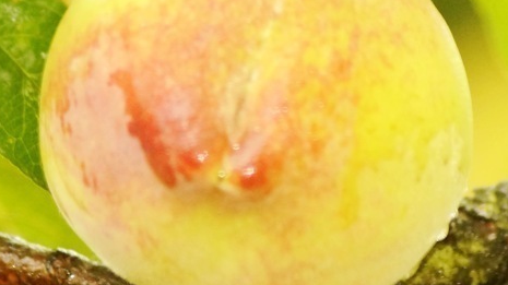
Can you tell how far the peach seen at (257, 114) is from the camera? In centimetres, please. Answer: 22.1cm
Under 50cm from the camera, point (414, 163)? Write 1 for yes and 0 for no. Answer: 1
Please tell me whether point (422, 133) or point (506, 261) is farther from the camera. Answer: point (506, 261)
